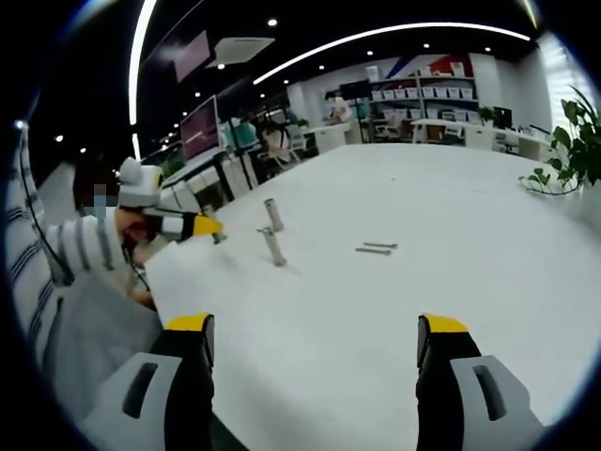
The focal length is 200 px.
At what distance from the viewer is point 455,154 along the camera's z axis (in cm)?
62.4

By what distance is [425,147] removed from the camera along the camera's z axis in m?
0.770

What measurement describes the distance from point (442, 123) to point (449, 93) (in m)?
2.045

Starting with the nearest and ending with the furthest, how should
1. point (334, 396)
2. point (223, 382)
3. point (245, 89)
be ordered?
point (334, 396)
point (223, 382)
point (245, 89)

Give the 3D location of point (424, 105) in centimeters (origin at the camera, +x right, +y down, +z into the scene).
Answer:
(271.3, -293.3, 345.6)

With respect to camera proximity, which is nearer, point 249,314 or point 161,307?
point 249,314

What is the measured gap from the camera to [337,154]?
0.925 metres

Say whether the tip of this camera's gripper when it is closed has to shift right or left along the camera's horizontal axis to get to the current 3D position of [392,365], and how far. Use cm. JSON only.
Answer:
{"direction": "right", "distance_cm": 6.9}

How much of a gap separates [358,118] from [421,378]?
3944 millimetres

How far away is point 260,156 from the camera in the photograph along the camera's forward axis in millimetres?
2543

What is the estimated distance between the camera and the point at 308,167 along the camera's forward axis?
80.8 centimetres

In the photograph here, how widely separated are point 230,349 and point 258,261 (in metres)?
0.161

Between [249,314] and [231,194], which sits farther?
[231,194]

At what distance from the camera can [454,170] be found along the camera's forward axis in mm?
471

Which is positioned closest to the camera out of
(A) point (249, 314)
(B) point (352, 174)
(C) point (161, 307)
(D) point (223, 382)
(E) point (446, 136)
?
(D) point (223, 382)

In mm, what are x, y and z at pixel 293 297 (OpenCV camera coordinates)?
(-21, 85, 240)

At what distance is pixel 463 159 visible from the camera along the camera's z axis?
0.558 m

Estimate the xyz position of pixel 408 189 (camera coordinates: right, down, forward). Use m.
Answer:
(0.234, -0.095, 0.425)

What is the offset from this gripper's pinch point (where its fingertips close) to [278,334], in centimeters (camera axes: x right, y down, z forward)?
(-3.9, 5.3, 7.1)

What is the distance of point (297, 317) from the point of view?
8.36 inches

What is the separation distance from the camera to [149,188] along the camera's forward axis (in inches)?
8.58

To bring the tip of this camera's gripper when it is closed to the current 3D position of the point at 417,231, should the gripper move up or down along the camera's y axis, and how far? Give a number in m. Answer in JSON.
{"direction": "up", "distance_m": 0.059}

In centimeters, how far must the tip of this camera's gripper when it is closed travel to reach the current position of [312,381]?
7.7

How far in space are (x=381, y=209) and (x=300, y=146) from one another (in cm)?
356.5

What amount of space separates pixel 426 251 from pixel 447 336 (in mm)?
201

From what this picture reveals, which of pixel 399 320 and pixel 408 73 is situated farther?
pixel 408 73

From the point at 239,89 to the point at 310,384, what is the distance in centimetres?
215.0
